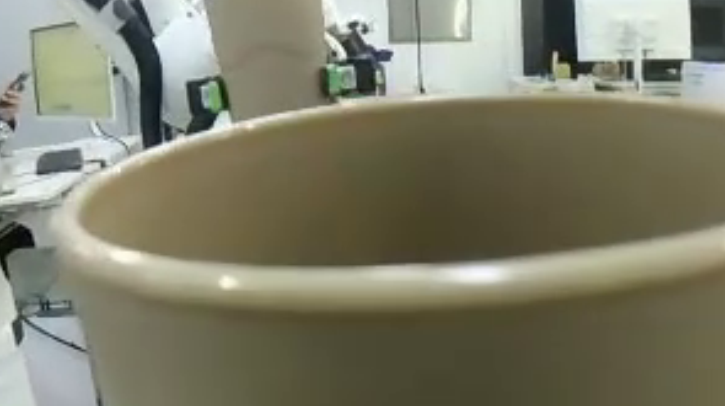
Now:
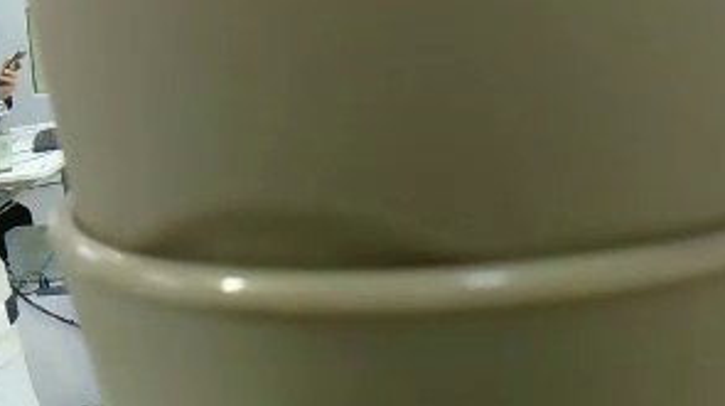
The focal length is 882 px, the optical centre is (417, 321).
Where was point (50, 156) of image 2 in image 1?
[53, 178]
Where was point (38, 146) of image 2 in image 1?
[41, 168]
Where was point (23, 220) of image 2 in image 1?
[24, 242]
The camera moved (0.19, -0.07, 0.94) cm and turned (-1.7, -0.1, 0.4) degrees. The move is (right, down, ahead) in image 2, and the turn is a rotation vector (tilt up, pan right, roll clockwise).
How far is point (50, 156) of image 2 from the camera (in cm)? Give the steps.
Match in image 1: (53, 178)
Lens distortion: too large to triangulate
Estimated depth ≈ 247.2 cm
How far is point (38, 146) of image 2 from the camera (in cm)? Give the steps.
Match in image 1: (41, 168)
Lens distortion: too large to triangulate
Estimated depth ≈ 266.1 cm
